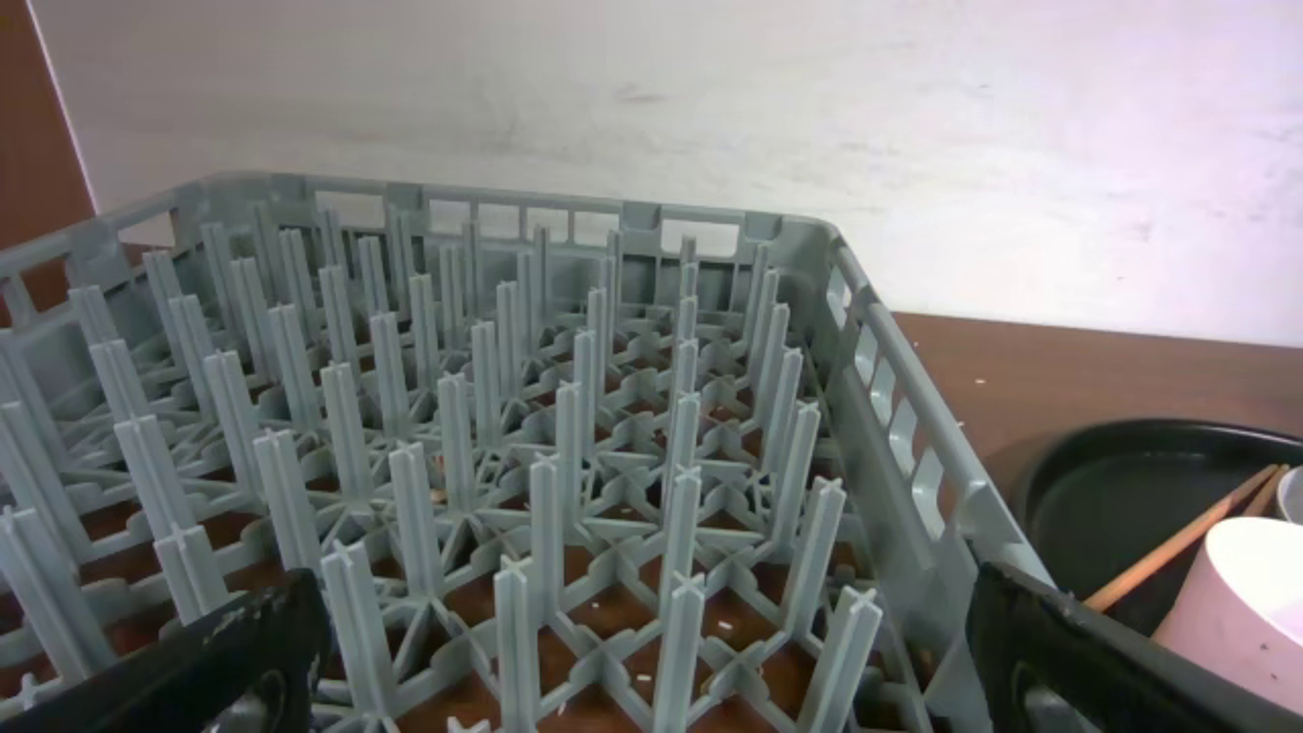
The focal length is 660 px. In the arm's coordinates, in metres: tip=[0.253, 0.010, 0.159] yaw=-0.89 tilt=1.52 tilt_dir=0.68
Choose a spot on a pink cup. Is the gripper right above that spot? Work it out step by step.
Pink cup: at (1232, 624)
Going straight down, the gripper lands: below the picture
Gap right in the picture ≈ 0.200 m
Gap up in the picture ≈ 0.082 m
Picture right, in the arm's axes = (cos(yaw), sin(yaw)) = (cos(-0.89), sin(-0.89)) = (0.629, -0.777)
Picture up, in the arm's axes = (-sin(yaw), cos(yaw)) = (0.777, 0.629)
Move = gap right · picture right + gap up · picture up = 0.200 · (0.629, -0.777) + 0.082 · (0.777, 0.629) = (0.190, -0.104) m
Goal = tip + move = (0.253, 0.010) + (0.190, -0.104) = (0.443, -0.094) m
Length of the move = √(0.190² + (-0.104)²) = 0.217 m
Lined up (within 0.02 m)? 0.217 ≥ 0.02, so no
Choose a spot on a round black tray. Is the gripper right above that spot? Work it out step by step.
Round black tray: at (1132, 475)
Going straight down, the gripper lands: below the picture
Gap right in the picture ≈ 0.316 m
Gap up in the picture ≈ 0.261 m
Picture right, in the arm's axes = (cos(yaw), sin(yaw)) = (cos(-0.89), sin(-0.89)) = (0.629, -0.777)
Picture up, in the arm's axes = (-sin(yaw), cos(yaw)) = (0.777, 0.629)
Move = gap right · picture right + gap up · picture up = 0.316 · (0.629, -0.777) + 0.261 · (0.777, 0.629) = (0.402, -0.081) m
Goal = tip + move = (0.253, 0.010) + (0.402, -0.081) = (0.655, -0.071) m
Length of the move = √(0.402² + (-0.081)²) = 0.410 m
Lined up (within 0.02 m)? 0.410 ≥ 0.02, so no
